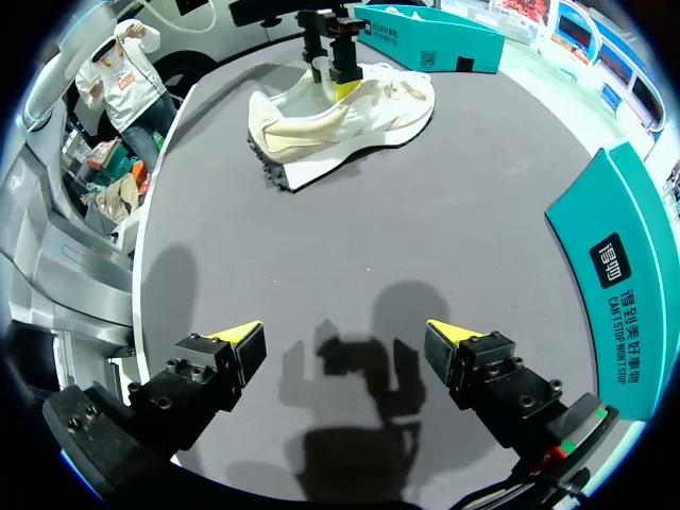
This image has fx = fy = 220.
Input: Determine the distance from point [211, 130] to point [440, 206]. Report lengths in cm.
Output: 46.8
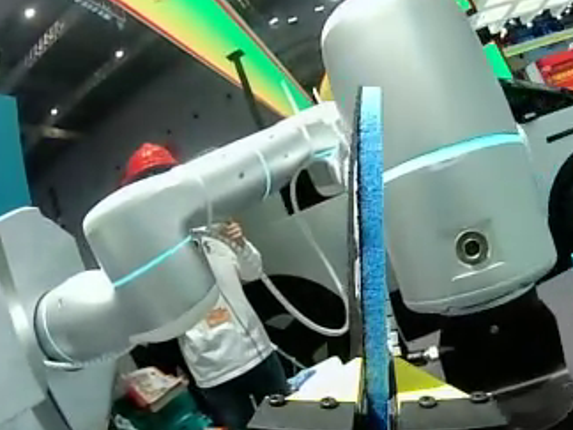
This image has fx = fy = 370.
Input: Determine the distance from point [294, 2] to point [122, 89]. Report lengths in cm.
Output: 356.7
